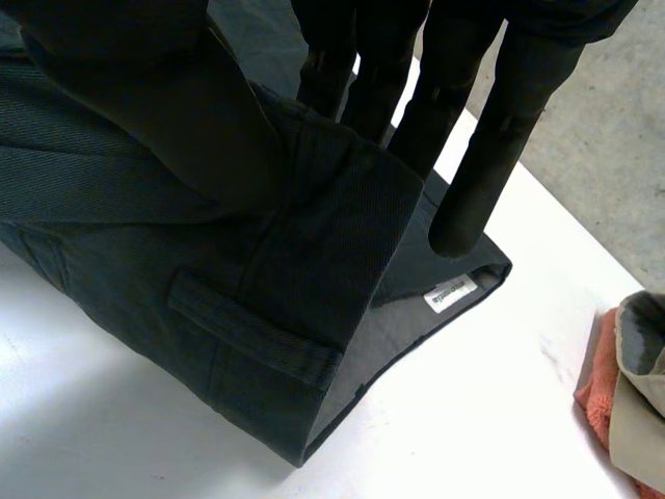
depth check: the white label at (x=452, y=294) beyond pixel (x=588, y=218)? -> no
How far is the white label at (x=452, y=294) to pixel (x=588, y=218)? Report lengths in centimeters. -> From the white label at (x=452, y=294) to pixel (x=588, y=218) it is 45.7 centimeters.
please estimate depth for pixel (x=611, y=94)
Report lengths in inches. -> The camera sees pixel (x=611, y=94) at a depth of 22.8 inches.
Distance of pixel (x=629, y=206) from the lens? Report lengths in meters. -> Seen from the camera, pixel (x=629, y=206) lies at a depth of 0.606 meters.
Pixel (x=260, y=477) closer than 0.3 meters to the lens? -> yes
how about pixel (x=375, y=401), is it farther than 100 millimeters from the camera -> yes
